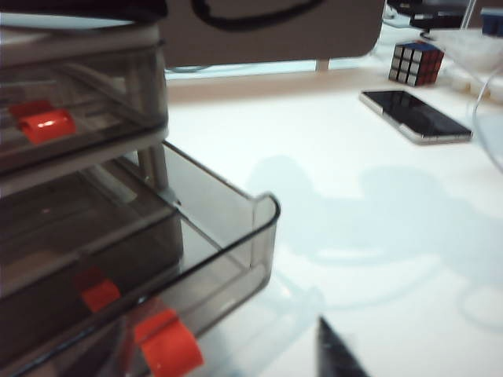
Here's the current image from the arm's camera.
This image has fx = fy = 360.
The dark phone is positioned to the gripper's right.
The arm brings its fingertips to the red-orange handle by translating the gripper 0.02 meters left, 0.02 meters down and 0.01 meters forward.
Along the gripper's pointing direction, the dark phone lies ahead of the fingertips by 0.39 meters.
